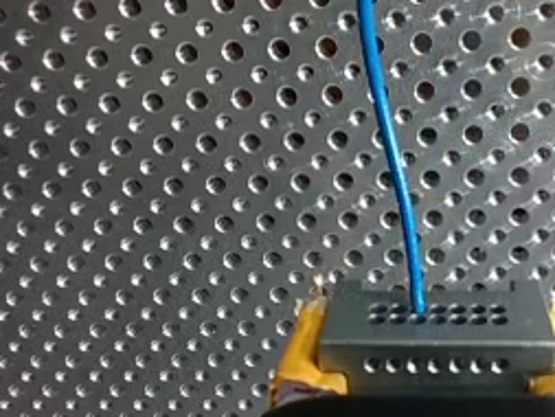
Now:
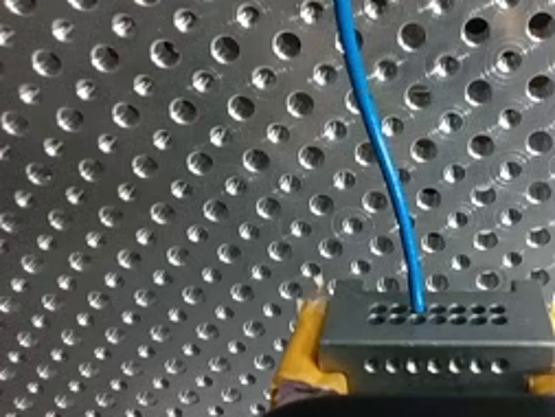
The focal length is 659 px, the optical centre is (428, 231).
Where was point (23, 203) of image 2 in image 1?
[192, 347]
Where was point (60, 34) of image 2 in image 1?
[245, 242]
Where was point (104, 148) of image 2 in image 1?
[258, 314]
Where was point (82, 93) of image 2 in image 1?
[251, 278]
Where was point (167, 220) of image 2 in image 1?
hidden
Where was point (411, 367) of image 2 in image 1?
moved
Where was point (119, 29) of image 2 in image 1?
[285, 242]
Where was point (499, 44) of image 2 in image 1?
[533, 262]
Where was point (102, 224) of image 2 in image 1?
[245, 364]
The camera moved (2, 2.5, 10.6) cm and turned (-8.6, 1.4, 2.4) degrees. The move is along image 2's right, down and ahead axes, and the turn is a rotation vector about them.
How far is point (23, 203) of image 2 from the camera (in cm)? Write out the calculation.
Same point in image 1: (192, 347)
Lens distortion: small
Without the rotation = (192, 347) rotated by (8.6, -1.4, -2.4) degrees = (181, 258)
Parallax in x = 181 - 23 = 158 px
Pixels from centre = 181 - 428 = -247 px
Depth = (focal length * move right - pixels from centre * move ahead) / parallax = (659 * 2 - (-247) * 10.6) / 158 = (1318 - (-2618.2)) / 158 = 3936.2 / 158 = 24.9 cm
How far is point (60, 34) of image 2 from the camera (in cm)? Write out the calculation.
Same point in image 1: (245, 242)
Lens distortion: small
Without the rotation = (245, 242) rotated by (8.6, -1.4, -2.4) degrees = (225, 150)
Parallax in x = 225 - 60 = 165 px
Pixels from centre = 225 - 428 = -203 px
Depth = (focal length * move right - pixels from centre * move ahead) / parallax = (659 * 2 - (-203) * 10.6) / 165 = (1318 - (-2151.8)) / 165 = 3469.8 / 165 = 21.0 cm
